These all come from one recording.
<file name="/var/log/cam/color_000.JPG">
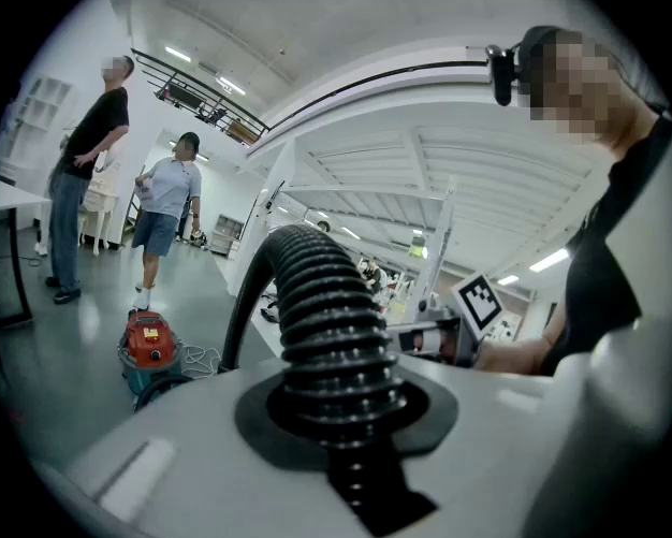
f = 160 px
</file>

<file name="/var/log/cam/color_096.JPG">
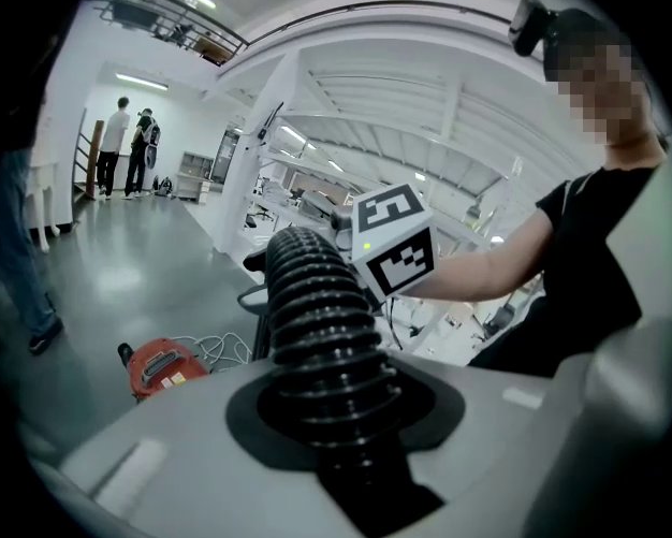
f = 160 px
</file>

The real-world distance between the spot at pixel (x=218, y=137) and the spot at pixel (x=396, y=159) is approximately 4.96 meters.
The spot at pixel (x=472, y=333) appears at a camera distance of 3.50 meters.
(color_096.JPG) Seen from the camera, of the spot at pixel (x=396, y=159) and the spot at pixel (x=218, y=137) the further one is the spot at pixel (x=218, y=137).
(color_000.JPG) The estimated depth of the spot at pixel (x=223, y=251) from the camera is 4.81 meters.
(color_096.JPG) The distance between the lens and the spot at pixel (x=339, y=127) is 1.12 meters.
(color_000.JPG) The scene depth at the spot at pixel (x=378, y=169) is 2.41 meters.
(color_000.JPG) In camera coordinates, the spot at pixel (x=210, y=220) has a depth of 4.17 meters.
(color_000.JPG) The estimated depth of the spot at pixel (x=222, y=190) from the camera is 4.14 meters.
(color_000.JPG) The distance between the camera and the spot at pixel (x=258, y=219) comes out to 1.97 meters.
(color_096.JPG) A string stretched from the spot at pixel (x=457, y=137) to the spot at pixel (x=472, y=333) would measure 4.65 meters.
